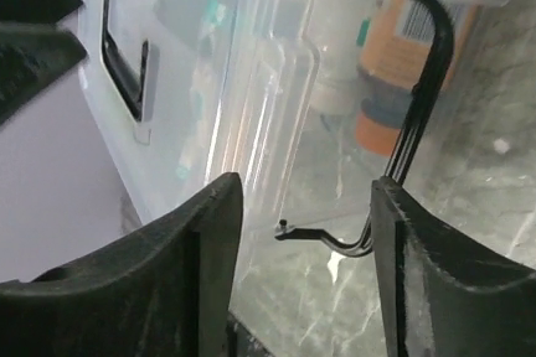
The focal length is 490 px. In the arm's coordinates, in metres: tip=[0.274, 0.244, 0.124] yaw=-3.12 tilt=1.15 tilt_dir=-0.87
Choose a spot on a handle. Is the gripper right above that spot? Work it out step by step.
Handle: pixel (130, 86)
Where the gripper would land: (404, 168)
Offset right in the picture ≈ -0.118 m
Offset up in the picture ≈ 0.028 m
Picture right, in the arm's axes = (cos(yaw), sin(yaw)) = (cos(-3.12), sin(-3.12)) = (-1.000, -0.022)
Picture up, in the arm's axes = (-sin(yaw), cos(yaw)) = (0.022, -1.000)
Move = offset right · picture right + offset up · picture up = -0.118 · (-1.000, -0.022) + 0.028 · (0.022, -1.000) = (0.119, -0.025) m
Goal = tip + move = (0.274, 0.244) + (0.119, -0.025) = (0.393, 0.219) m
Distance to move = √(0.119² + (-0.025)²) = 0.122 m
Lined up (within 0.02 m)? 0.122 ≥ 0.02, so no
